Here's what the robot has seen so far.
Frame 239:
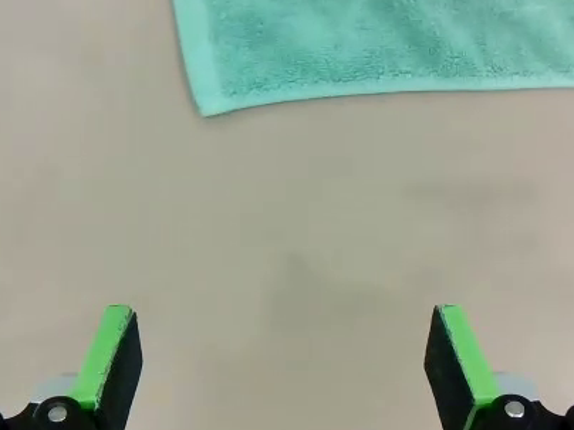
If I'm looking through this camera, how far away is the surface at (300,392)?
31.1 cm
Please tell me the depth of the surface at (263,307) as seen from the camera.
29.7 cm
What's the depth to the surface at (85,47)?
25.6 cm
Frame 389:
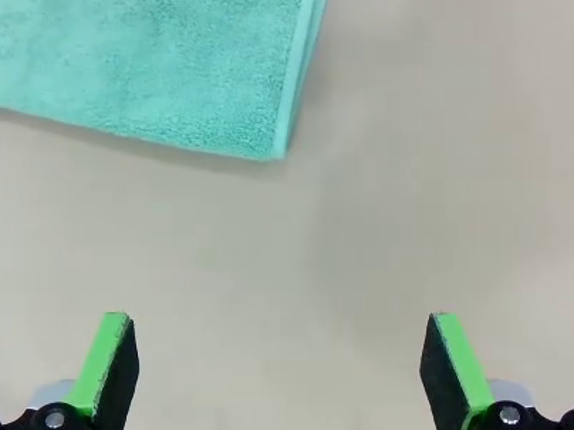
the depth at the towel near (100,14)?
30.1 cm
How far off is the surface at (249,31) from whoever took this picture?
30.5 cm
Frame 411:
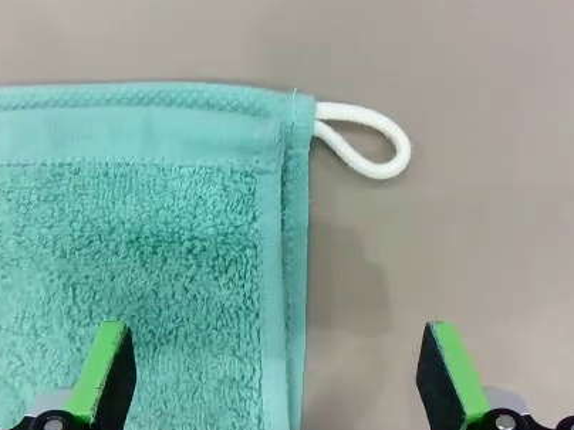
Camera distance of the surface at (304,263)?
15.6 cm
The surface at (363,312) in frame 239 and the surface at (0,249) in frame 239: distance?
22.1 cm
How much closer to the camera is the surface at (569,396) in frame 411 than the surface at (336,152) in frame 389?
15.2 cm
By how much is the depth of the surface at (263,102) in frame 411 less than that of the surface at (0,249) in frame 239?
12.6 cm
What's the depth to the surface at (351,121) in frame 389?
31.9 cm
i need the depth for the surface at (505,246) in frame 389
33.8 cm
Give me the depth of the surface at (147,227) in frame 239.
28.0 cm
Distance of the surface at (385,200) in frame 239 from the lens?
29.0 cm
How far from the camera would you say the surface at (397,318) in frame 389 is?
34.9 cm
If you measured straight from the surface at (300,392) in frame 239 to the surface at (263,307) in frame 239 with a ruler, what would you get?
6.4 cm
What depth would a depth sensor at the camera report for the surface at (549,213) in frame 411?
15.9 cm
